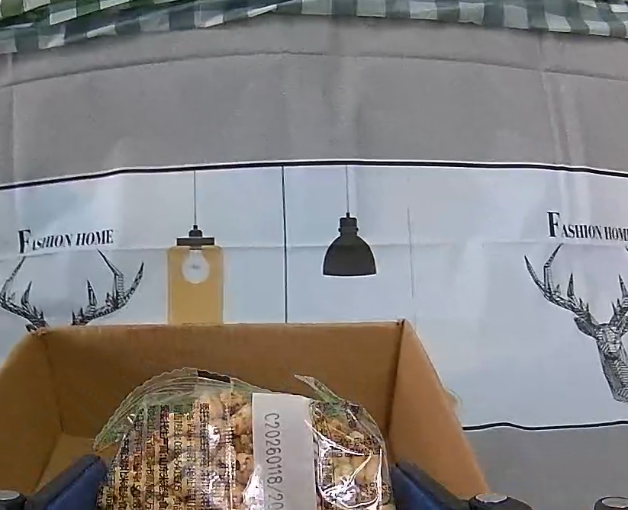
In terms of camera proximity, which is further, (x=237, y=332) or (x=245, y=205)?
(x=245, y=205)

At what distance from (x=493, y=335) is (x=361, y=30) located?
1.222 feet

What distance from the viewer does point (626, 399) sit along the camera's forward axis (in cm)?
52.6

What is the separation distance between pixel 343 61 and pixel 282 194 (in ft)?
0.562

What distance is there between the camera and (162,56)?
24.11 inches

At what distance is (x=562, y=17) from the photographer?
64.2 centimetres

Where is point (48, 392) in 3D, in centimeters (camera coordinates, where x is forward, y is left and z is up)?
(40.4, 20.8, -10.5)

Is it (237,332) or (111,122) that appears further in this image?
(111,122)

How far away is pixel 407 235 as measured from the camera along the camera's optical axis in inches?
24.79

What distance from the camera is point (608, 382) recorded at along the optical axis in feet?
1.796

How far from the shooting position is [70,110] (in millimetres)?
613

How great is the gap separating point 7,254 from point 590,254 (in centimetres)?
69.1

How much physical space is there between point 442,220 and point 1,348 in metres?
0.524

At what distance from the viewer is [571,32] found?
2.121ft

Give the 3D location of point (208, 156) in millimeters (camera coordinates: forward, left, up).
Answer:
(627, 116, 112)

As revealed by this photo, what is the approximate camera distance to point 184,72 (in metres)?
0.617

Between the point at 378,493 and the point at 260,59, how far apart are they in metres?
0.584

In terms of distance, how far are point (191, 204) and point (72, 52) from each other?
238mm

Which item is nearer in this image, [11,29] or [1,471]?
[1,471]

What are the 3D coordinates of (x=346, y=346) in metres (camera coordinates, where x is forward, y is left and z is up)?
(0.409, -0.024, -0.066)

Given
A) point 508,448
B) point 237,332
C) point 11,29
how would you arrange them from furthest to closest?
1. point 11,29
2. point 508,448
3. point 237,332

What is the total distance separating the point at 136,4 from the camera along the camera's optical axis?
592 mm

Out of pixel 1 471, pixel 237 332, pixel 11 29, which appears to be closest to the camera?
pixel 1 471
